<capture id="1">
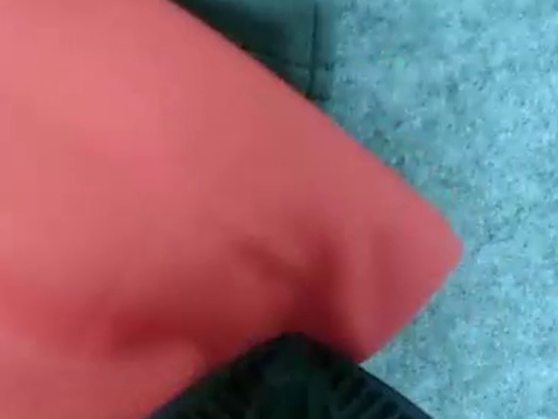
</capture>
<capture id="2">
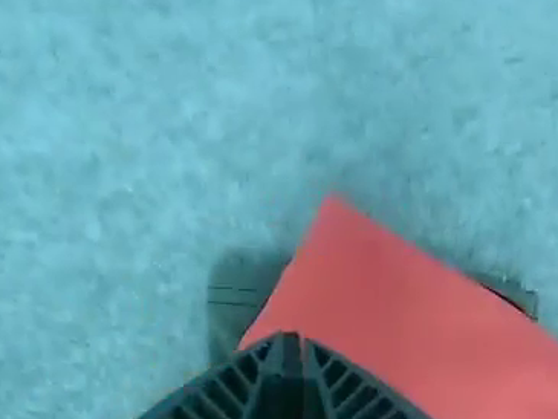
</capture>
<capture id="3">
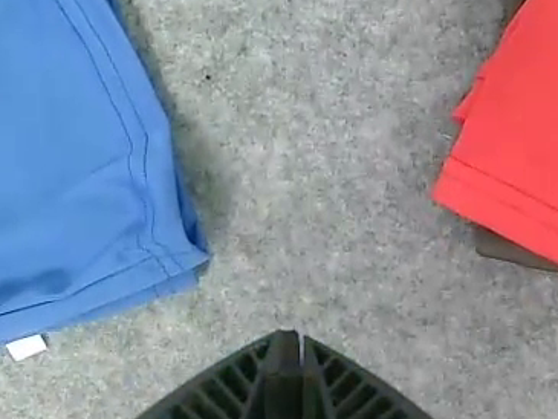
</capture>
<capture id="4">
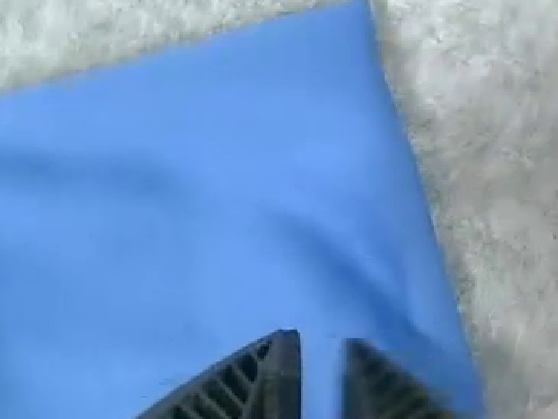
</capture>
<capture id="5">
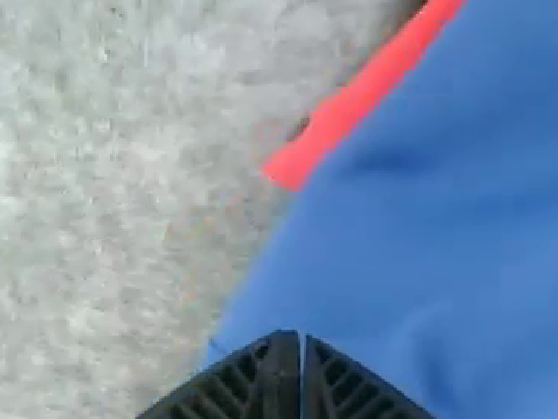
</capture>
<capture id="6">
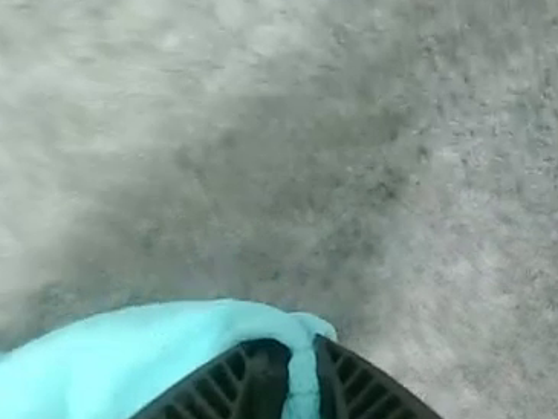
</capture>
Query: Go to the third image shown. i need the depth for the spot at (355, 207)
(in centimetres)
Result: Close to 28.5 cm.
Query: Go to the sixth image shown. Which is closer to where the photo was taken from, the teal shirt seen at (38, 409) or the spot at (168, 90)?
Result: Pretty sure it's the teal shirt seen at (38, 409).
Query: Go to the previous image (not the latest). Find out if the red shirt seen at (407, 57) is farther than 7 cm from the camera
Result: Yep.
